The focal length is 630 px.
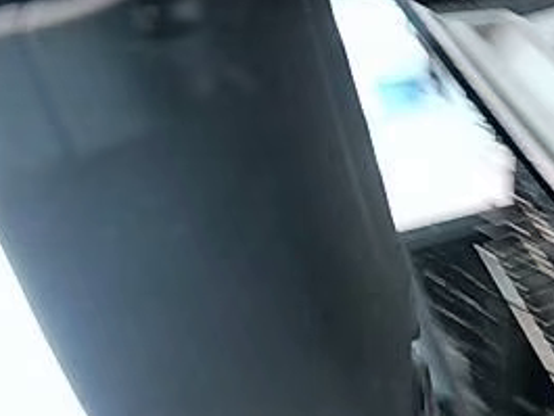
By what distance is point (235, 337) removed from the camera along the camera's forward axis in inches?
2.40

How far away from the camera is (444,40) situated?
1.444 ft

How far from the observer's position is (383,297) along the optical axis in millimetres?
68

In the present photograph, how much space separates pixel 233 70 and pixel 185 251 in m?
0.015

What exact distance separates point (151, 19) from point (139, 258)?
0.77 inches

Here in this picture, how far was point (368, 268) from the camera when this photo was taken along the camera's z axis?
0.213ft

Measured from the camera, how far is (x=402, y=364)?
0.073 m

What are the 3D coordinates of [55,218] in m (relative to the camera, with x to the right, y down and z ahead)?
(-0.016, 0.000, 0.055)

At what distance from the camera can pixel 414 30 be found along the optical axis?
1.546 feet

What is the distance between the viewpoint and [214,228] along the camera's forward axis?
56 mm

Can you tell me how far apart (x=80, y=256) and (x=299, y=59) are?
23 mm

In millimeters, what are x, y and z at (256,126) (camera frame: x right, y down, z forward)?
(-2, -7, 53)

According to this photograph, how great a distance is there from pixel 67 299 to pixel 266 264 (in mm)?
16

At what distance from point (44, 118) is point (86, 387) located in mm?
26

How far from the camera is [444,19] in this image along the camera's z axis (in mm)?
469

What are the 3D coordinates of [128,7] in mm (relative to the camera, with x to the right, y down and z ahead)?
(-10, -14, 47)

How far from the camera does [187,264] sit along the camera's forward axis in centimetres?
5.7
